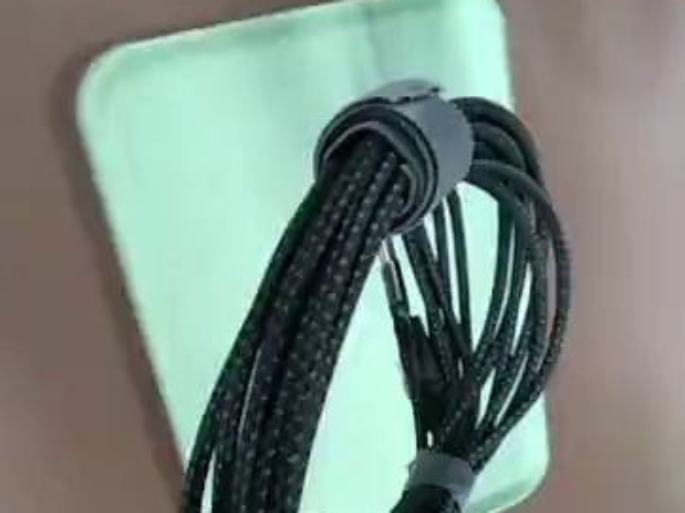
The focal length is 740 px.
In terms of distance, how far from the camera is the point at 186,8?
40.9 centimetres

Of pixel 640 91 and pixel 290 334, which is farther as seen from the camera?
pixel 640 91

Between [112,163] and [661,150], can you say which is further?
[661,150]

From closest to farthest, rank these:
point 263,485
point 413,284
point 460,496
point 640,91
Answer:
point 263,485, point 460,496, point 413,284, point 640,91

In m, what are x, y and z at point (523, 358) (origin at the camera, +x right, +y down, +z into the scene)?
(0.054, 0.031, 0.220)

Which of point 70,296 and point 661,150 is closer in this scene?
point 70,296

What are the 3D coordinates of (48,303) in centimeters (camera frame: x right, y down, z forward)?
(-16.5, 2.7, 40.2)

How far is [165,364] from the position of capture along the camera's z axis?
434mm

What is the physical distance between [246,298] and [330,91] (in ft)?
0.441

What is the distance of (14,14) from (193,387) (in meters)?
0.227

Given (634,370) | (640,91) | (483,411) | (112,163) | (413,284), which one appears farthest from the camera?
(634,370)

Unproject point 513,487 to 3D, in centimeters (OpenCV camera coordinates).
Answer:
(13.4, 18.2, 57.1)

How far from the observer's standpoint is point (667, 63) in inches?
22.05

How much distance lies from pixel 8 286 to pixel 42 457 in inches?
4.08

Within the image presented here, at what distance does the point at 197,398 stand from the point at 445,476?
0.278m

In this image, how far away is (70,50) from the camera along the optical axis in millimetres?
387

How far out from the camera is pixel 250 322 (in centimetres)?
14.5

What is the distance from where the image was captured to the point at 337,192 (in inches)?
5.70

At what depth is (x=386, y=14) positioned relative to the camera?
0.458m

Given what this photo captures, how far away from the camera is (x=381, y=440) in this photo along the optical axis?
510 mm

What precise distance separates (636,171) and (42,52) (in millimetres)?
420

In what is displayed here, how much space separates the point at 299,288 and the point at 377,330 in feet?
1.171

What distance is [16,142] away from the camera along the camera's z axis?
382 millimetres
